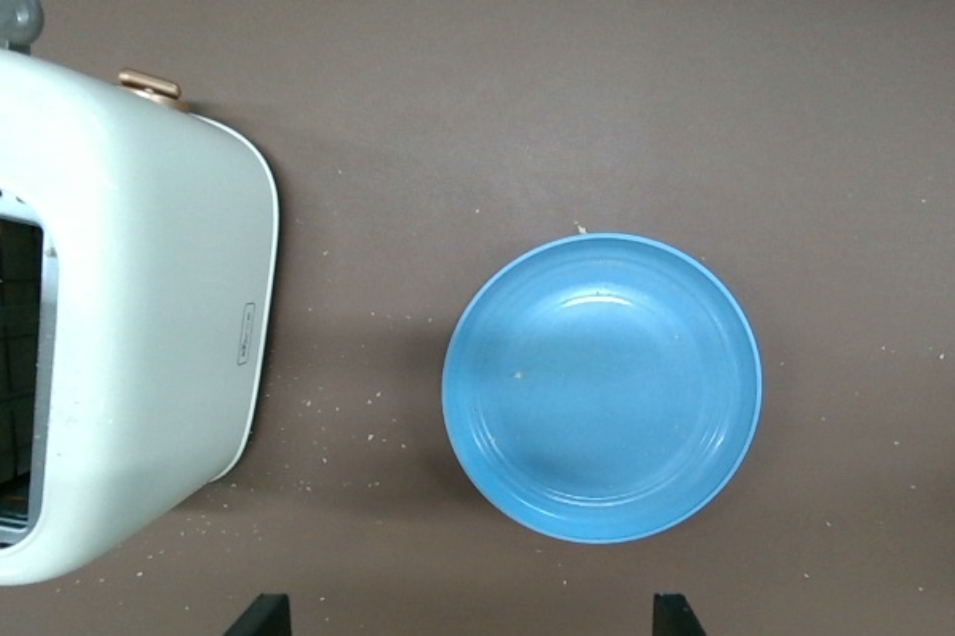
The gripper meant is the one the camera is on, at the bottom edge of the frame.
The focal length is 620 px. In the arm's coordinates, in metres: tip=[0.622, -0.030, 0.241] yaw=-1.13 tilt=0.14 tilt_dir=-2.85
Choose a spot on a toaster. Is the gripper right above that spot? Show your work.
Toaster: pixel (138, 208)
Going straight down, the gripper lands at: (505, 388)
Offset right in the picture ≈ -0.139 m
Offset up in the picture ≈ 0.110 m
Picture right, in the arm's axes = (cos(yaw), sin(yaw)) = (cos(-1.13), sin(-1.13)) = (0.427, -0.904)
Picture up, in the arm's axes = (-sin(yaw), cos(yaw)) = (0.904, 0.427)
Move = offset right * picture right + offset up * picture up = -0.139 * (0.427, -0.904) + 0.110 * (0.904, 0.427) = (0.040, 0.173) m
Target = tip + move = (0.622, -0.030) + (0.040, 0.173) = (0.662, 0.143) m
Length of the move = sqrt(0.040^2 + 0.173^2) = 0.178 m
Lined up (within 0.02 m)? 0.178 >= 0.02, so no
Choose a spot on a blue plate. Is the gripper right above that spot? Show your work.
Blue plate: pixel (600, 390)
Going straight down, the gripper lands at: (505, 388)
Offset right in the picture ≈ 0.062 m
Offset up in the picture ≈ -0.004 m
Picture right, in the arm's axes = (cos(yaw), sin(yaw)) = (cos(-1.13), sin(-1.13)) = (0.427, -0.904)
Picture up, in the arm's axes = (-sin(yaw), cos(yaw)) = (0.904, 0.427)
Move = offset right * picture right + offset up * picture up = 0.062 * (0.427, -0.904) + (-0.004) * (0.904, 0.427) = (0.023, -0.058) m
Target = tip + move = (0.622, -0.030) + (0.023, -0.058) = (0.645, -0.088) m
Length of the move = sqrt(0.023^2 + (-0.058)^2) = 0.062 m
Lined up (within 0.02 m)? 0.062 >= 0.02, so no
